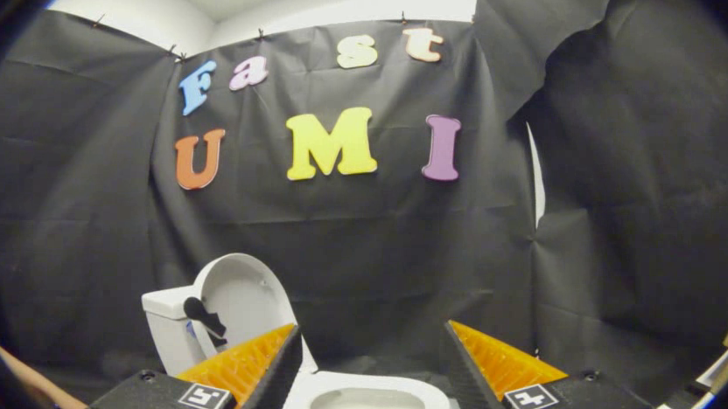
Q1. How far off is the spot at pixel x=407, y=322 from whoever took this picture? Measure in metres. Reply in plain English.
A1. It's roughly 1.113 m from the lens.

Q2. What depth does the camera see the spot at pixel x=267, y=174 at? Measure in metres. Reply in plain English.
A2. Estimated at 1.184 m.

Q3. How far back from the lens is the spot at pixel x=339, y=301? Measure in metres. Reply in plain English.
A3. Maybe 1.157 m.

